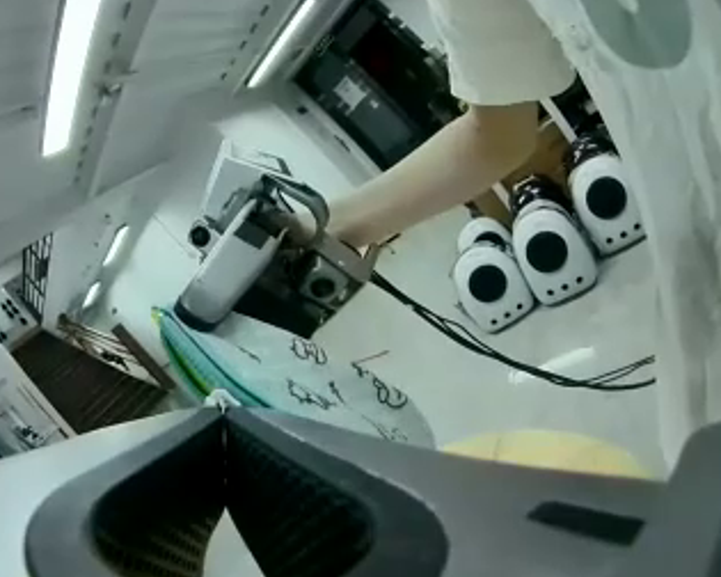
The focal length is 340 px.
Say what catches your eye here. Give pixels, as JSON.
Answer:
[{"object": "pouch", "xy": [335, 385]}]

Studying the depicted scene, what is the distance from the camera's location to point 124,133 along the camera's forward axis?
2644 mm

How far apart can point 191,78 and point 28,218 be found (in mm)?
2291

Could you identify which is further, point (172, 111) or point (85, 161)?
point (172, 111)

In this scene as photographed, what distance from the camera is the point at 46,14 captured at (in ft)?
3.20

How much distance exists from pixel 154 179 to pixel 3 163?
2441 mm

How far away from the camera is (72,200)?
2.57 metres

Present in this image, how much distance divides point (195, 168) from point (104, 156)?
138.1cm

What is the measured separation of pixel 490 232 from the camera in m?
2.04

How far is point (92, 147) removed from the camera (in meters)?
2.27

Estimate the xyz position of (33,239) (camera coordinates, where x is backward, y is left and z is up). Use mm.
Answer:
(-2189, 2932, 382)

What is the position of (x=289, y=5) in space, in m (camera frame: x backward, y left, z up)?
(-3.056, 0.532, 3.081)

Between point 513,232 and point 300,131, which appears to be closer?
point 513,232

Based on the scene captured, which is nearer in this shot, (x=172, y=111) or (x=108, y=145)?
(x=108, y=145)

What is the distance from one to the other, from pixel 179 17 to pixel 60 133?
1.48 meters

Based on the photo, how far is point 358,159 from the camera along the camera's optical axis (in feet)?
17.51

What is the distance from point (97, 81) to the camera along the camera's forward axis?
1767 millimetres

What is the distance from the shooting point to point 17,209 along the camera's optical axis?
2.03m
